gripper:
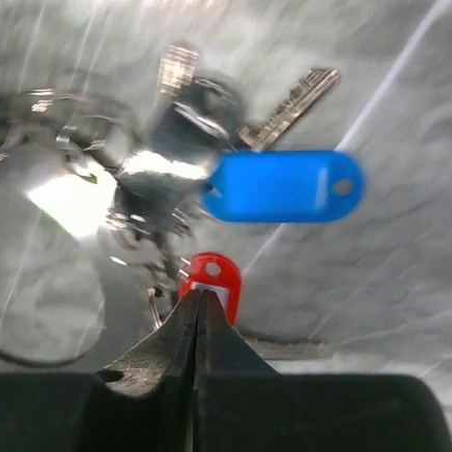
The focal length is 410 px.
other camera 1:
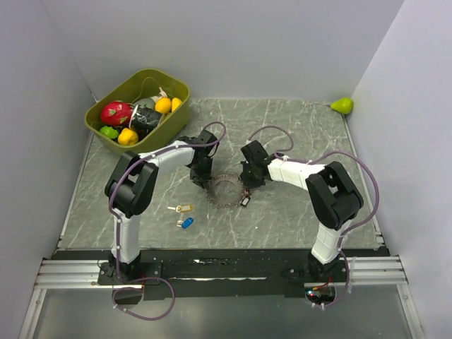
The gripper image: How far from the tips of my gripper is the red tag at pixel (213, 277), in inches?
0.4 in.
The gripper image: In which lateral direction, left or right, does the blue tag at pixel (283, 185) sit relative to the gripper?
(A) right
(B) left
A
